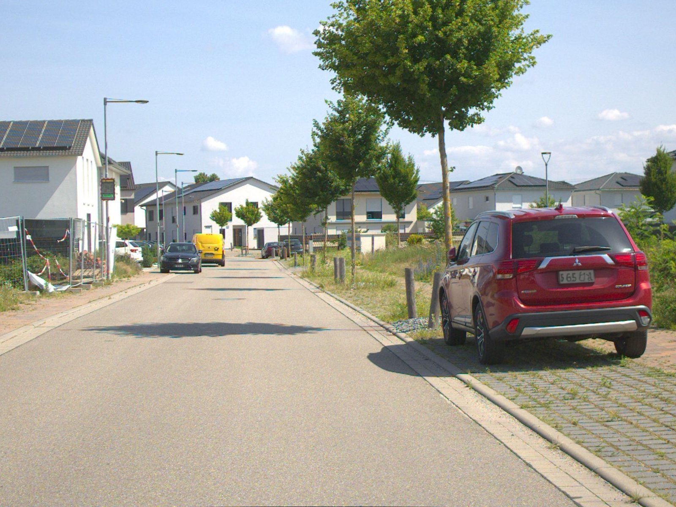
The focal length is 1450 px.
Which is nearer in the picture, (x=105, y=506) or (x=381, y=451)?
(x=105, y=506)

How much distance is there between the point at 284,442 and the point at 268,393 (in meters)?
3.15

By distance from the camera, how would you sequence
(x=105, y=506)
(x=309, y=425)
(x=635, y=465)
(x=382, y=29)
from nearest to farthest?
(x=105, y=506) → (x=635, y=465) → (x=309, y=425) → (x=382, y=29)

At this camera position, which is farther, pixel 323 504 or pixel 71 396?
pixel 71 396

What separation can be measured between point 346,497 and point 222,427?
298 cm

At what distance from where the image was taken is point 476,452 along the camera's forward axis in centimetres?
997

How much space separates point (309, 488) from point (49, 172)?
61.4 m

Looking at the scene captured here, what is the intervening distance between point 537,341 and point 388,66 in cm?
735

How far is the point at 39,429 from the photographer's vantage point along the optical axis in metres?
11.1

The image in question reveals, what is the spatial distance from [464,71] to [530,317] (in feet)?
23.4

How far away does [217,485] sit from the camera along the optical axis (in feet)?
28.5

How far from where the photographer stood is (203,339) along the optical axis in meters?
20.3

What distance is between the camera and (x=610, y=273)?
14790 mm

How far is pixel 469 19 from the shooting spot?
2094 cm

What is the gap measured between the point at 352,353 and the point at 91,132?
54418 mm

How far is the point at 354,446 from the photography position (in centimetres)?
1021

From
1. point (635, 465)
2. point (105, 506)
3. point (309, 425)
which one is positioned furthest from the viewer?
point (309, 425)

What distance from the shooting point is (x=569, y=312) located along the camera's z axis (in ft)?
48.5

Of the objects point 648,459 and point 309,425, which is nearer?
point 648,459

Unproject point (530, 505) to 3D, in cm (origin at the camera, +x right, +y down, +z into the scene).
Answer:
(107, 140, 810)

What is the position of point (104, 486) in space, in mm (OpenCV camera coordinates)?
(-1377, 1367, 8522)

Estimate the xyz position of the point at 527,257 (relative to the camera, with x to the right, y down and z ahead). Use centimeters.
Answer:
(195, 4, 1491)

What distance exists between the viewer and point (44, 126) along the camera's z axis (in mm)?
71319
